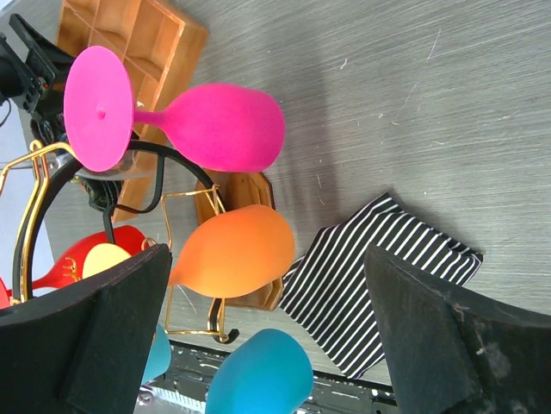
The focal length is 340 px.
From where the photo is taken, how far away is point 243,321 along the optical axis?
0.532 metres

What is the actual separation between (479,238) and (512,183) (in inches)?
2.43

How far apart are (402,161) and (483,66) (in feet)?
0.368

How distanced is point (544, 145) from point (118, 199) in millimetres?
550

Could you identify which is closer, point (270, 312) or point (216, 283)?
point (216, 283)

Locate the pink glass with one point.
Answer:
[224, 128]

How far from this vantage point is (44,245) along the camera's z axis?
831 mm

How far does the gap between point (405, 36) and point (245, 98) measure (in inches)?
7.35

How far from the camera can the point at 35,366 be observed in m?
0.065

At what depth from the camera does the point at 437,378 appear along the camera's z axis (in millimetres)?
85

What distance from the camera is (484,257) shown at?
13.48 inches

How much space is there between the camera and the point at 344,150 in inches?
15.64

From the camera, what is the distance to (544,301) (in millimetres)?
323

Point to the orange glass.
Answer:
[237, 250]

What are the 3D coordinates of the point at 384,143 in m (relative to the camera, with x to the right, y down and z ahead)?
(0.126, -0.074, 0.373)

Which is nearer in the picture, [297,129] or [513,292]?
[513,292]

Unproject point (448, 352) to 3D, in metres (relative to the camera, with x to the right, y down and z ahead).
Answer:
(0.042, 0.034, 0.080)

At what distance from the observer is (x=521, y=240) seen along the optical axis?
0.324 meters
